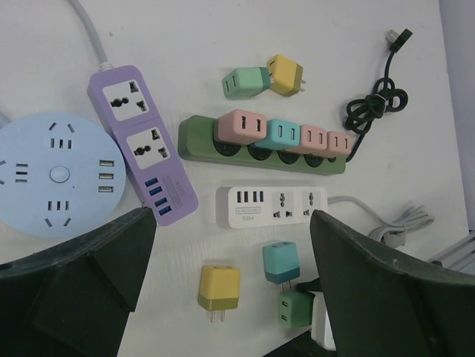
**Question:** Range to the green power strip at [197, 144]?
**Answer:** Approximately 12.3 inches.

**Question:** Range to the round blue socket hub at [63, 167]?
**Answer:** Approximately 9.7 inches.

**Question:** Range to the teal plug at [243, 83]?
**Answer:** Approximately 13.1 inches.

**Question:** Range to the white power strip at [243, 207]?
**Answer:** Approximately 13.2 inches.

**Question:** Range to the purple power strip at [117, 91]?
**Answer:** Approximately 10.7 inches.

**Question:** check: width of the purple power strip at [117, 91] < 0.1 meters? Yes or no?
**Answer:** yes

